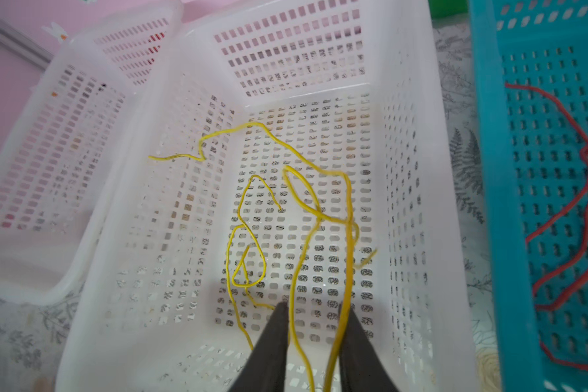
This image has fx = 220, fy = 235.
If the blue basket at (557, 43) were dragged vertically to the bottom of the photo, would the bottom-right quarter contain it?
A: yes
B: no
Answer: A
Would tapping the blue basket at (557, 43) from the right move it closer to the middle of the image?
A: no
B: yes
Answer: B
